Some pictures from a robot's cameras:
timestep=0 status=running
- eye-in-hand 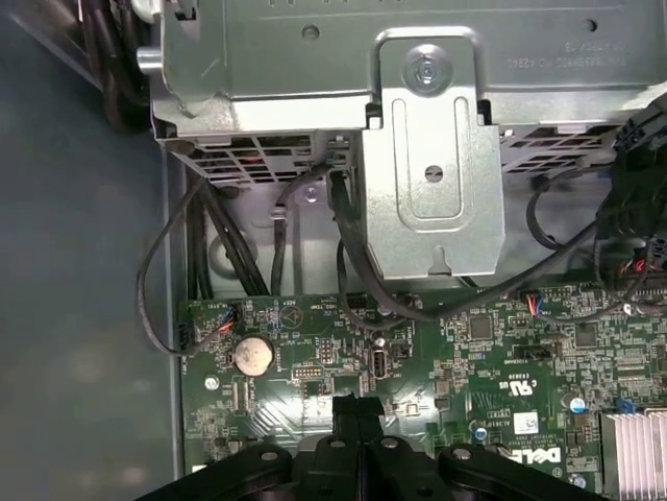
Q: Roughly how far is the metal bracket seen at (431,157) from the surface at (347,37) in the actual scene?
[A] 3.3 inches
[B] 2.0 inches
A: B
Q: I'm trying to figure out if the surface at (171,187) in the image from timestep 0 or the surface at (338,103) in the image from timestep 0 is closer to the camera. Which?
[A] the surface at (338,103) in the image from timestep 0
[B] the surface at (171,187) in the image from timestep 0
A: A
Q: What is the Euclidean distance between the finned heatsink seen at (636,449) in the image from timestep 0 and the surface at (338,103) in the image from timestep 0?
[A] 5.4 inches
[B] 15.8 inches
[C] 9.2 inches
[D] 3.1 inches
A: C
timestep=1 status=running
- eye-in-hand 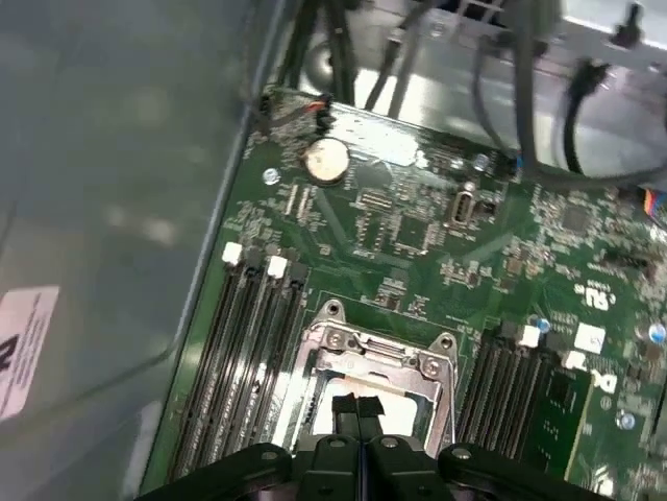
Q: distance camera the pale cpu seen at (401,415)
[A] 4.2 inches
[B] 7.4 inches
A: B
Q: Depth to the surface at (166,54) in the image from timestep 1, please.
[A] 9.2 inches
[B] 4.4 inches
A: B
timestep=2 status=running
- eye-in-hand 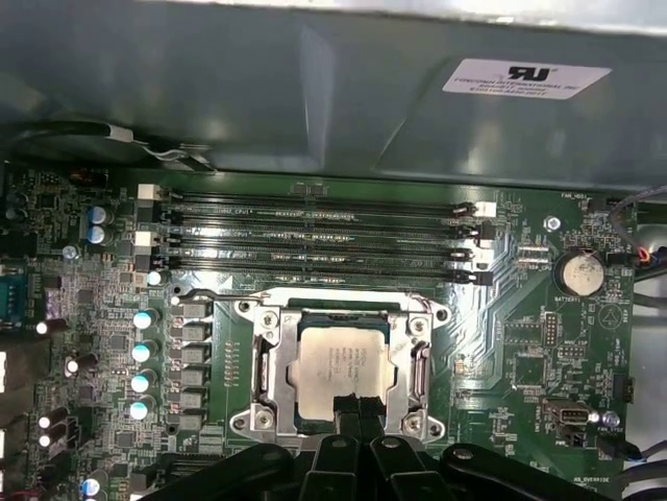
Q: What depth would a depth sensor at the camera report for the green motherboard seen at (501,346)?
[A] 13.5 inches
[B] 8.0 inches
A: B
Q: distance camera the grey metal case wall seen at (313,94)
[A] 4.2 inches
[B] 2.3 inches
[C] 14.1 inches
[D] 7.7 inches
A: A
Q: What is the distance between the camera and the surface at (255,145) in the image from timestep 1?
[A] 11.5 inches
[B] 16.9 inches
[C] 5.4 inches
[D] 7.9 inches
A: D
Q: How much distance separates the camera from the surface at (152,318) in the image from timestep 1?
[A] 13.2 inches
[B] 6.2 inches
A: B
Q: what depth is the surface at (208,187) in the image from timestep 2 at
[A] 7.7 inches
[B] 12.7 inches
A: A
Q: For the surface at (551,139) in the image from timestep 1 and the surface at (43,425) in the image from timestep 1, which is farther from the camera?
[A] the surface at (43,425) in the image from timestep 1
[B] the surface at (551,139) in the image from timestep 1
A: B
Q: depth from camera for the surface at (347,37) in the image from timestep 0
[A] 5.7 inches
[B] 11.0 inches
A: A
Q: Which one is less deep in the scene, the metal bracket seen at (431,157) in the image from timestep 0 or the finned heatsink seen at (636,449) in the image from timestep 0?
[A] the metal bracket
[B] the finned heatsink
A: A
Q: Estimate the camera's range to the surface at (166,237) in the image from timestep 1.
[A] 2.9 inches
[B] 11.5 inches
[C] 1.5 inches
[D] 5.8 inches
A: D
